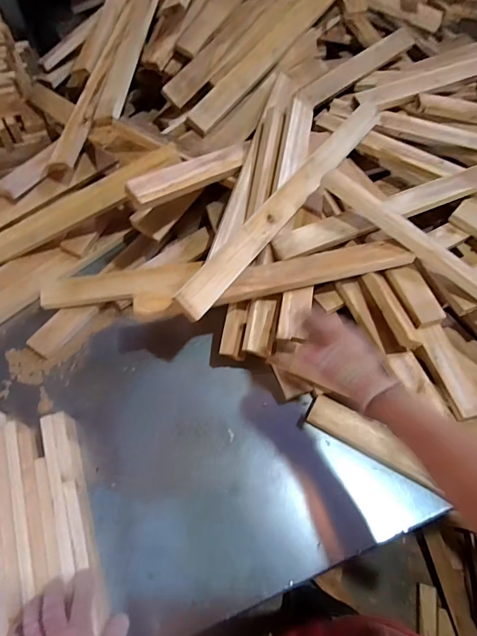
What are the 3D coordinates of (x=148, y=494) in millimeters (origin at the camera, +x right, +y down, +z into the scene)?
(-147, 291, 583)

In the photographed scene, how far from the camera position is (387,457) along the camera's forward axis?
600 millimetres

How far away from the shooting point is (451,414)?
0.59 metres

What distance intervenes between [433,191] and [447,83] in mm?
381

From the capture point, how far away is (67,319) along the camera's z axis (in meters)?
0.72

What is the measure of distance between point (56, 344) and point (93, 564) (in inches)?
15.35

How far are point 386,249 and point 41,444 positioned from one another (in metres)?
0.66

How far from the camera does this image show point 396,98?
937mm

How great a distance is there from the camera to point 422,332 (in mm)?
651

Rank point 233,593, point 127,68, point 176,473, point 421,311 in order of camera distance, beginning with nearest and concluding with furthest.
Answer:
point 233,593 < point 176,473 < point 421,311 < point 127,68

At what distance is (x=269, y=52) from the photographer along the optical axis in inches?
36.22

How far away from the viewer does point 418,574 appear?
1.17m

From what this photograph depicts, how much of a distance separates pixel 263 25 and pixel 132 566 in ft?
3.73

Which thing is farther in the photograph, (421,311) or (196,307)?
(421,311)

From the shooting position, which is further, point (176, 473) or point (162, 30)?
point (162, 30)

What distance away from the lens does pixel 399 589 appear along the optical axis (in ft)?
3.66

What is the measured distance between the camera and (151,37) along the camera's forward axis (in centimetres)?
94.9

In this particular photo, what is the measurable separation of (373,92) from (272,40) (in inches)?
10.16

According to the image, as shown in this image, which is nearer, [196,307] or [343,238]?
[196,307]

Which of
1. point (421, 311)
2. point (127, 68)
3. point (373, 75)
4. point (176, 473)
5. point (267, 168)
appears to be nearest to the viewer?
point (176, 473)

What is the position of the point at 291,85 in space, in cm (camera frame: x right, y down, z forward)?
(11.5, -50.0, 88.7)

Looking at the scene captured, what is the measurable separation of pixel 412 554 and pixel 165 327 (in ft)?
3.86

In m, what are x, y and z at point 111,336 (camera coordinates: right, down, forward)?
(-0.247, 0.042, 0.728)
